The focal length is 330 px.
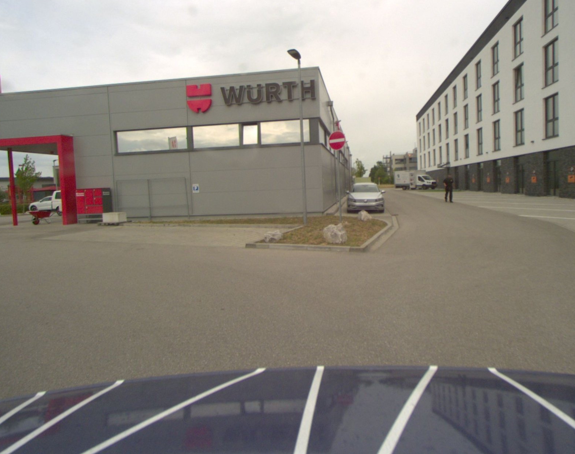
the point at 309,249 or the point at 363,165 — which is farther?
the point at 363,165

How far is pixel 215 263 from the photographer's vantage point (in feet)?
24.9

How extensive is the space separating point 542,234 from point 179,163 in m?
14.6

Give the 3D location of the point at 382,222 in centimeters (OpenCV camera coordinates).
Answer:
(405, -21, 1382)

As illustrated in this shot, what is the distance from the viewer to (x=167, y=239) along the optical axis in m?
11.5

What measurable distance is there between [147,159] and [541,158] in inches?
904

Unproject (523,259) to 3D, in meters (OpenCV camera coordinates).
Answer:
(4.65, 0.64, 6.17)

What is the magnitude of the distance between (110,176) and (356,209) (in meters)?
12.1

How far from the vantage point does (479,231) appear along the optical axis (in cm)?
985

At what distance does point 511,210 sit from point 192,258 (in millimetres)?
14495

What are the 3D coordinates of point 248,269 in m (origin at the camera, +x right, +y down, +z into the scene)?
(-0.73, 0.82, 6.80)

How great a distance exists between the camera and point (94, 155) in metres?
17.2

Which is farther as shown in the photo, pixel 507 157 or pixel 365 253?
pixel 507 157

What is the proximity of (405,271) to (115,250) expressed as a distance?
8.94m

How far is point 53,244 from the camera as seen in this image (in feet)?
40.0

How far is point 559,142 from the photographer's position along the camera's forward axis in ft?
56.8

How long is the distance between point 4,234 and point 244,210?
34.5 ft

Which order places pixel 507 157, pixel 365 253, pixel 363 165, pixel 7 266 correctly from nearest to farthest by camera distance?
pixel 365 253
pixel 7 266
pixel 507 157
pixel 363 165

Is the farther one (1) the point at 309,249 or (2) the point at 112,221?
(2) the point at 112,221

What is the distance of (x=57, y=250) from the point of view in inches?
434

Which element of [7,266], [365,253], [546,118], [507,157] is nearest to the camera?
[365,253]

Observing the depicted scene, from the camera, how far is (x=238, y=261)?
7.61 meters

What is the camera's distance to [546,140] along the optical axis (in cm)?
1889
